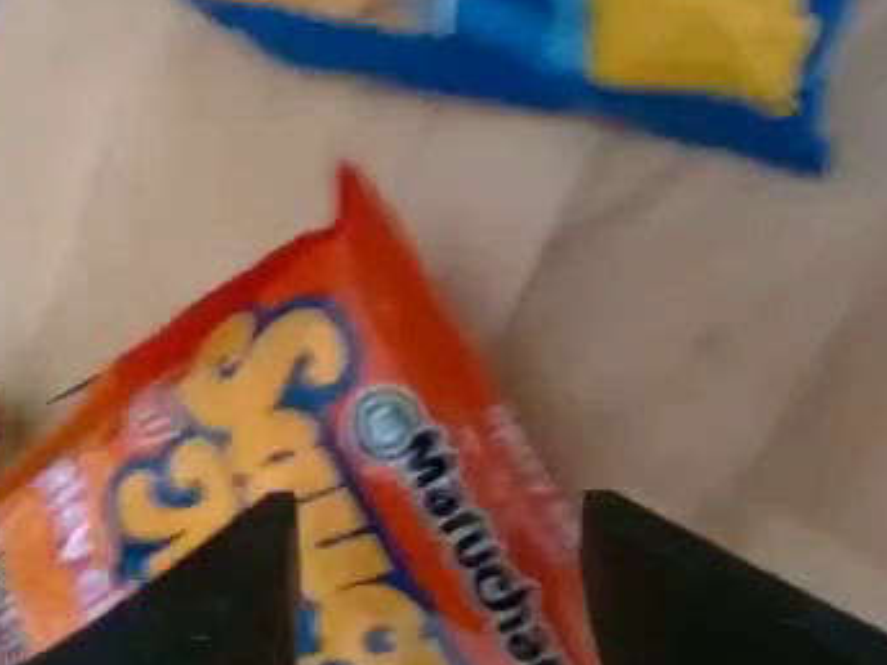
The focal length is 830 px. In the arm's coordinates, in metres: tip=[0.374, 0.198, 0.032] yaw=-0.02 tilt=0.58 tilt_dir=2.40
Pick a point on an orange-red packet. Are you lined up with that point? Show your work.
Orange-red packet: pixel (403, 607)
Going straight down, the gripper lands at: (451, 519)
Gap right in the picture ≈ -0.007 m
Gap up in the picture ≈ -0.012 m
Picture right, in the arm's axes = (cos(yaw), sin(yaw)) = (cos(-0.02), sin(-0.02)) = (1.000, -0.020)
Picture up, in the arm's axes = (-sin(yaw), cos(yaw)) = (0.020, 1.000)
Move = gap right · picture right + gap up · picture up = -0.007 · (1.000, -0.020) + (-0.012) · (0.020, 1.000) = (-0.007, -0.012) m
Goal = tip + move = (0.374, 0.198) + (-0.007, -0.012) = (0.367, 0.186) m
Distance to move = √((-0.007)² + (-0.012)²) = 0.014 m
Lined up (within 0.02 m)? 0.014 < 0.02, so yes
